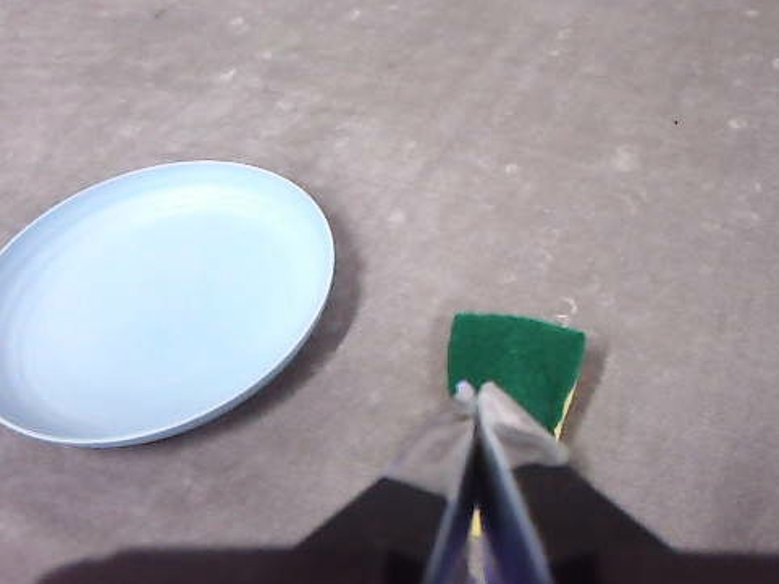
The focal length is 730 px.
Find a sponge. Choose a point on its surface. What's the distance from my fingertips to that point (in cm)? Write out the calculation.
Where the fingertips would meet: pixel (477, 408), depth: about 13.4 cm
Sponge: pixel (514, 355), depth: about 34.4 cm
Ahead = object depth - fingertip depth = 34.4 - 13.4 = 21.0 cm
Right of the fingertips: about 1.7 cm
Down from the fingertips: about 1.5 cm
Straight-line distance = sqrt(ahead^2 + right^2 + down^2) = sqrt(21.0^2 + 1.7^2 + 1.5^2) = 21.1 cm
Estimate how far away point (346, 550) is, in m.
0.06
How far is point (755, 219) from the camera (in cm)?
44.0
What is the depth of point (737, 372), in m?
0.37
